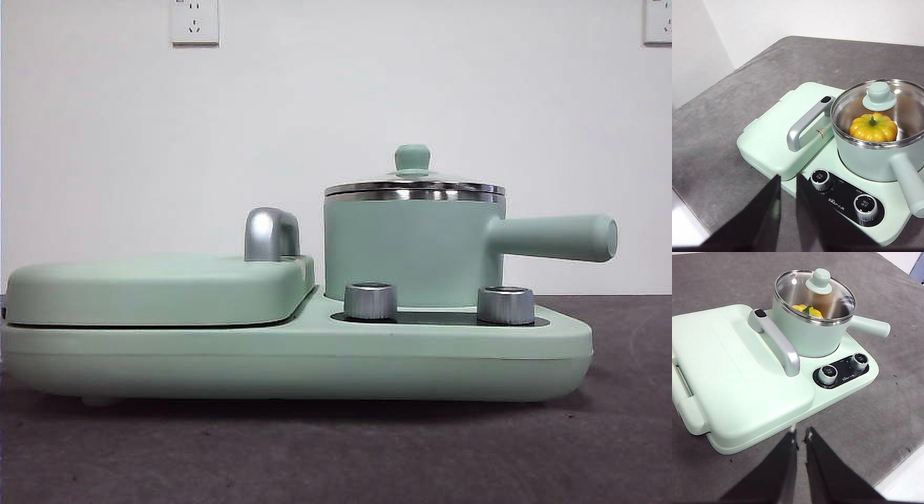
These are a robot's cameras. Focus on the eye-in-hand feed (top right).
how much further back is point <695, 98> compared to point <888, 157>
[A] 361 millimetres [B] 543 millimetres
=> B
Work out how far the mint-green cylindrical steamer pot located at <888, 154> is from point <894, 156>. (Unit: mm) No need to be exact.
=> 9 millimetres.
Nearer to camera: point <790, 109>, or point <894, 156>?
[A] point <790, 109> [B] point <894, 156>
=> B
